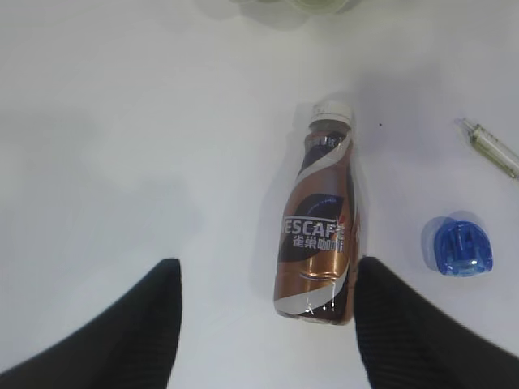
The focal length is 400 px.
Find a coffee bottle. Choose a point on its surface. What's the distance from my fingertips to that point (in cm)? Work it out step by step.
Where the fingertips would meet: at (267, 286), depth ≈ 12.0 cm
Coffee bottle: at (318, 235), depth ≈ 27.1 cm
Forward = object depth - fingertip depth = 27.1 - 12.0 = 15.1 cm
Right of the fingertips ≈ 3.7 cm
Down from the fingertips ≈ 0.5 cm
Straight-line distance = √(forward² + right² + down²) = √(15.1² + 3.7² + 0.5²) = 15.6 cm
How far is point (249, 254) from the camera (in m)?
0.332
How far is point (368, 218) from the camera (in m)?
0.324
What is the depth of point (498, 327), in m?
0.299
